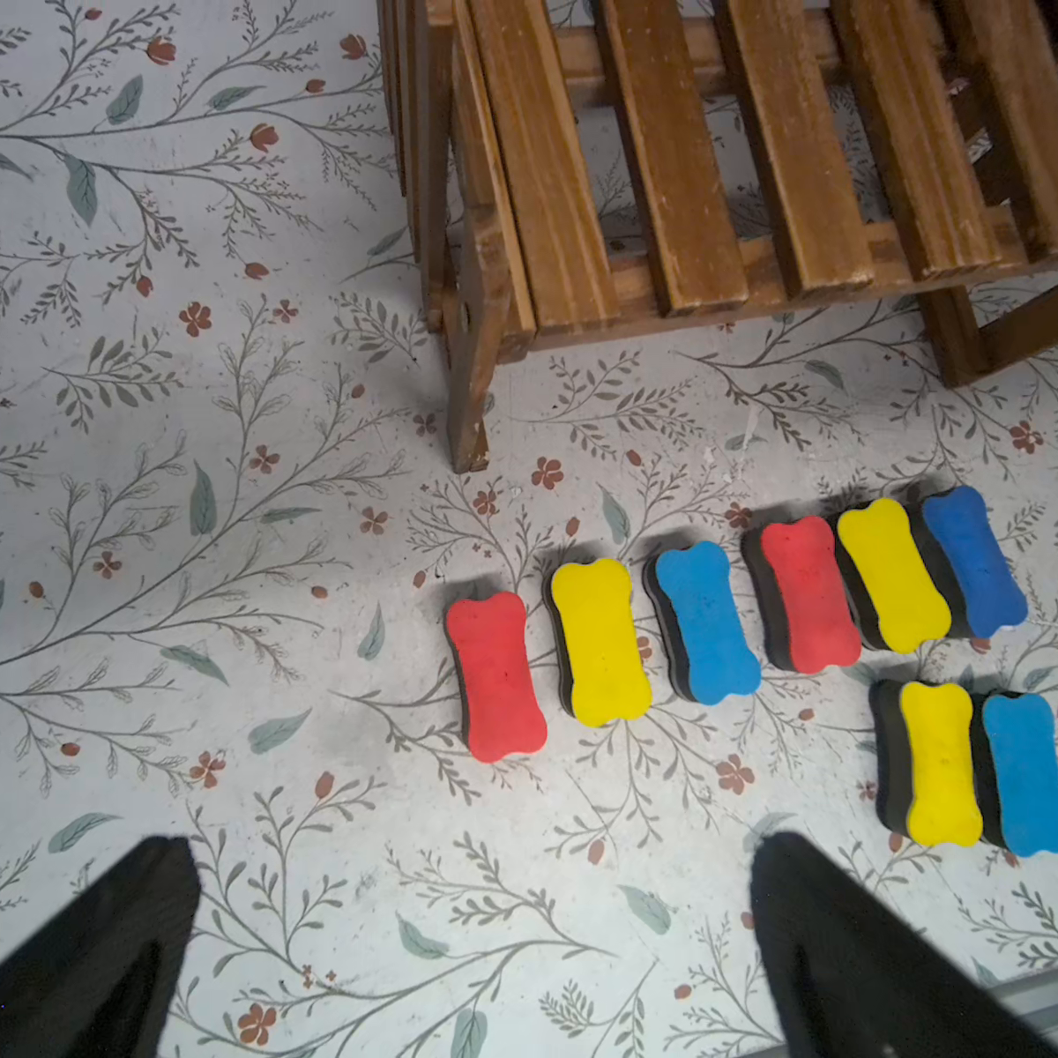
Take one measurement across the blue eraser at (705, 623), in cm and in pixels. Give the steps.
Actual span ~ 3.3 cm
Edge pixels: (674, 632), (738, 614)
Apparent span = sqrt((738 - 674)**2 + (632 - 614)**2) = 66 px
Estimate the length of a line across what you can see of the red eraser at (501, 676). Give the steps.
Actual span ~ 3.2 cm
Edge pixels: (461, 684), (530, 671)
Apparent span = sqrt((530 - 461)**2 + (684 - 671)**2) = 70 px
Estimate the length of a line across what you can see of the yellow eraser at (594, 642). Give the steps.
Actual span ~ 3.5 cm
Edge pixels: (564, 648), (636, 635)
Apparent span = sqrt((636 - 564)**2 + (648 - 635)**2) = 73 px
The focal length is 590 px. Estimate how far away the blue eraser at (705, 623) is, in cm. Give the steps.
Distance = focal length * actual span / apparent span = 590 * 3.3 / 66 = 29.5 cm
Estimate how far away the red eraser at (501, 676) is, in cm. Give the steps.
Distance = focal length * actual span / apparent span = 590 * 3.2 / 70 = 27.0 cm
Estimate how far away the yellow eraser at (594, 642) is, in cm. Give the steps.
Distance = focal length * actual span / apparent span = 590 * 3.5 / 73 = 28.3 cm
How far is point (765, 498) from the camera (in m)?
0.315
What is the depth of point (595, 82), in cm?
17.9
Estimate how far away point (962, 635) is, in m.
0.299
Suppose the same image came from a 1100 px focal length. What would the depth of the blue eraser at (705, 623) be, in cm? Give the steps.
Distance = focal length * actual span / apparent span = 1100 * 3.3 / 66 = 55.0 cm
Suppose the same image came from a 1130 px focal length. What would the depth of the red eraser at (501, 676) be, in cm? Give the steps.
Distance = focal length * actual span / apparent span = 1130 * 3.2 / 70 = 51.7 cm
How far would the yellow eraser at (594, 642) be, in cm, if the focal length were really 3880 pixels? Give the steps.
Distance = focal length * actual span / apparent span = 3880 * 3.5 / 73 = 186.0 cm
